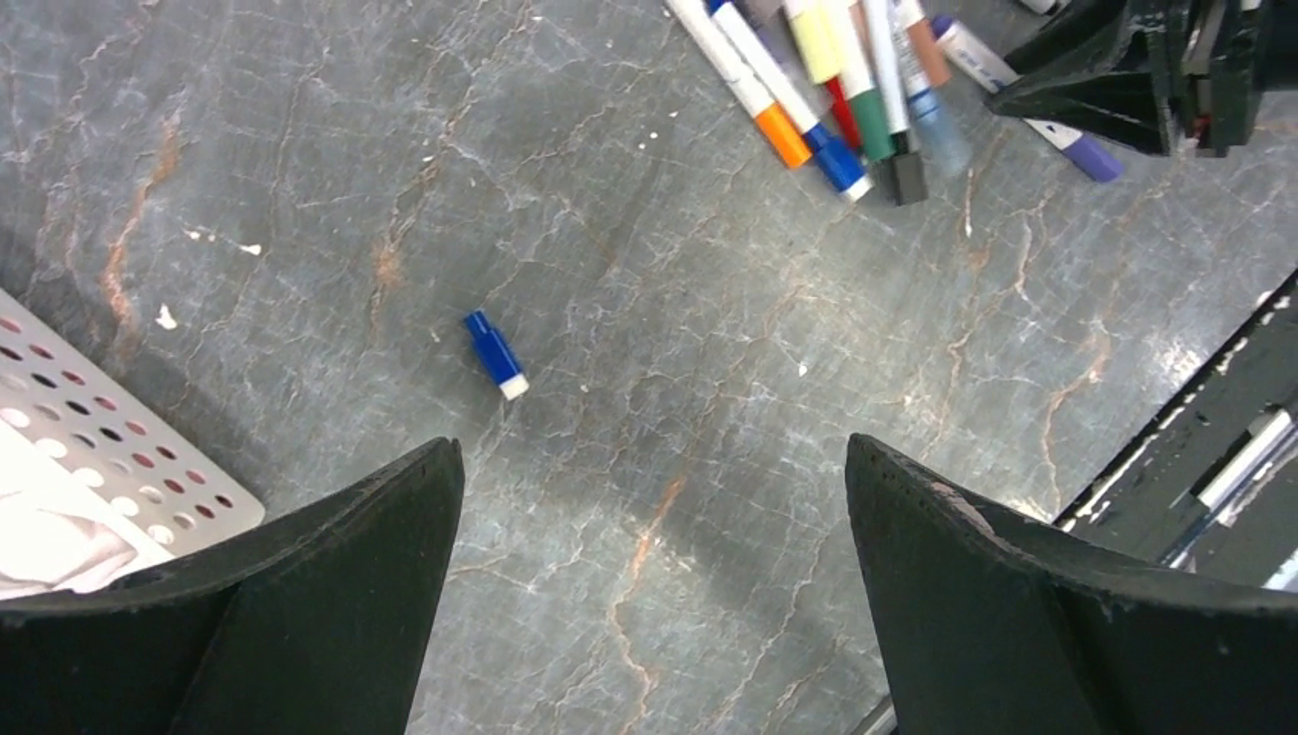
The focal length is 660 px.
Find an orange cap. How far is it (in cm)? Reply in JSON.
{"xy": [776, 129], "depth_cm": 30.5}
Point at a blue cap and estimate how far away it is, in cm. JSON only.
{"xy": [493, 351], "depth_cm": 29.4}
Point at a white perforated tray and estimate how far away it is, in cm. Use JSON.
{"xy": [69, 409], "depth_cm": 24.1}
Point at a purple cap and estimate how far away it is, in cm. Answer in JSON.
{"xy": [1093, 160], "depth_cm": 33.0}
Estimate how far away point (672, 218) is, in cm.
31.0
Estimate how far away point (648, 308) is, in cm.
31.2
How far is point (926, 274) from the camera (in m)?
0.33
